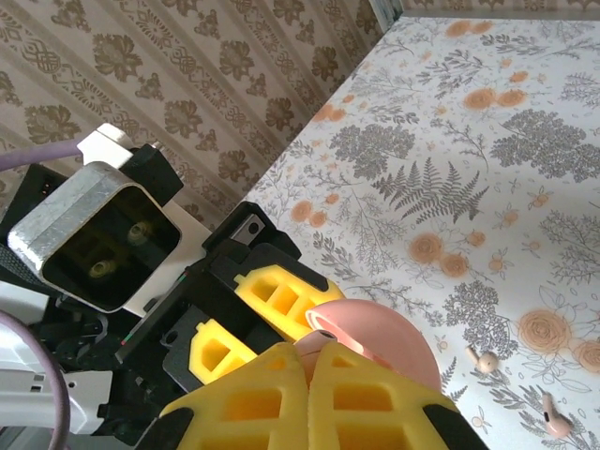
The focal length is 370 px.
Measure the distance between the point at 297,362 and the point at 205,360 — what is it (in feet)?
0.234

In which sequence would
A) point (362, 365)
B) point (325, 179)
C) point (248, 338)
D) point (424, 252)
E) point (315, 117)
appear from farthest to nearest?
point (315, 117) → point (325, 179) → point (424, 252) → point (248, 338) → point (362, 365)

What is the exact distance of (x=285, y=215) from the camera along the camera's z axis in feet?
1.992

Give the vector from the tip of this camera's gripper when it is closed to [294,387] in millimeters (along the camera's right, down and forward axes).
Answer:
(-3, -4, -24)

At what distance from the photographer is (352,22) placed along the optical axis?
750mm

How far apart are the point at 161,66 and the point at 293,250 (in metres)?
0.521

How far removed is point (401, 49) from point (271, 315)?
2.171ft

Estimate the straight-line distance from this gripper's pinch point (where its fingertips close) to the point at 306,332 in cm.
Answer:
4.2

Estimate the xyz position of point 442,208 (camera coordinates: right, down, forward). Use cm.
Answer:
(17.5, -2.0, 45.9)

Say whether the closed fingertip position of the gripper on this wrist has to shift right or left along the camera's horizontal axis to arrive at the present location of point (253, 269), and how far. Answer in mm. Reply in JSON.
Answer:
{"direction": "left", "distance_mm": 22}

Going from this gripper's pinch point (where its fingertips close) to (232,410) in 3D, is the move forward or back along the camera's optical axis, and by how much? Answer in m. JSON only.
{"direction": "back", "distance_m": 0.023}

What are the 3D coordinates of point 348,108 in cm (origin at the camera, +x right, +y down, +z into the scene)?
(8.2, -21.1, 66.3)

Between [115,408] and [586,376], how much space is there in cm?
45.0

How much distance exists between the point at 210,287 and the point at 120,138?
7.4 centimetres

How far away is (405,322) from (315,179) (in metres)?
0.514

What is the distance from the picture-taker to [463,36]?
1.961 ft

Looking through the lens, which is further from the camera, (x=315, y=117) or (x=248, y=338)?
(x=315, y=117)

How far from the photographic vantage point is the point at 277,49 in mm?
685

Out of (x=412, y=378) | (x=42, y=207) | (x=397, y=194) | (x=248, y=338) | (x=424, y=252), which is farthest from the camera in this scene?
(x=397, y=194)

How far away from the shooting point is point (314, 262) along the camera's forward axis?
52.5 centimetres

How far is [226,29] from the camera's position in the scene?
62.0 centimetres

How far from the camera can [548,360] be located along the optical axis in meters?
0.326

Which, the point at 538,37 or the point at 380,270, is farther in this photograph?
the point at 538,37

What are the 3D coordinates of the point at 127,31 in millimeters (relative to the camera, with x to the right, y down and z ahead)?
(-262, -290, 543)

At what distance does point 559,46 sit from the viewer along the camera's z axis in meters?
0.487

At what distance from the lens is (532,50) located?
0.507 meters

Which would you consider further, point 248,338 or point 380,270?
point 380,270
